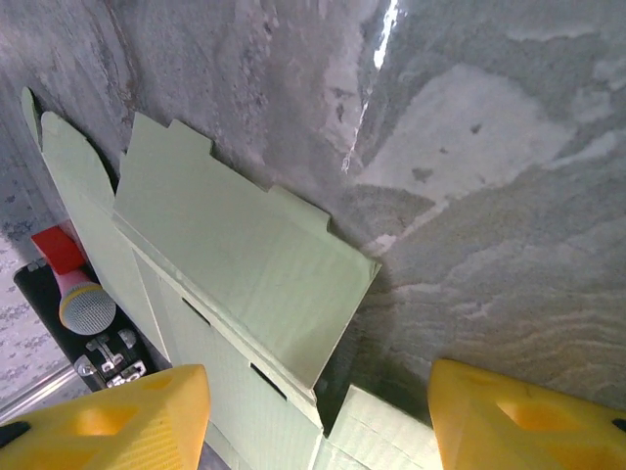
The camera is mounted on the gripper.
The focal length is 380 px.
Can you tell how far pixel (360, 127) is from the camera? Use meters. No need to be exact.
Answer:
Approx. 0.07 m
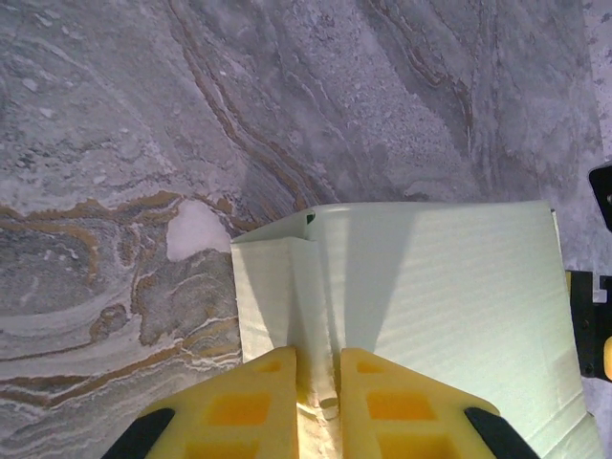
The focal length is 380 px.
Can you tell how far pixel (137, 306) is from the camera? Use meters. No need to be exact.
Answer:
Approx. 0.10 m
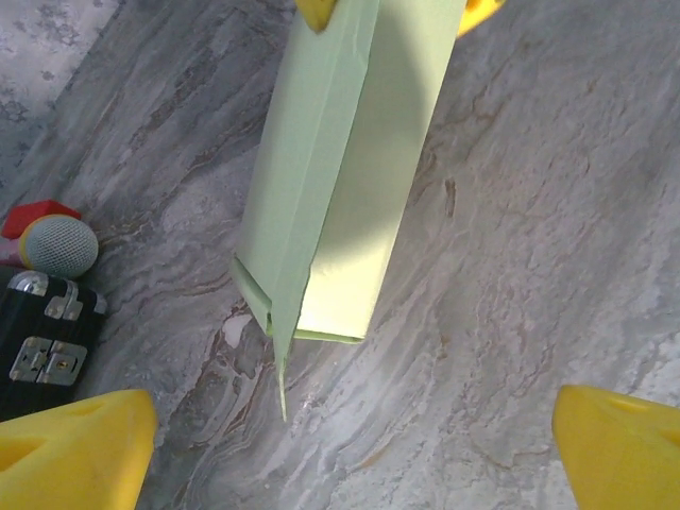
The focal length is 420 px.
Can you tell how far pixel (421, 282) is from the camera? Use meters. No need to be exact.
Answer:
Approx. 0.22 m
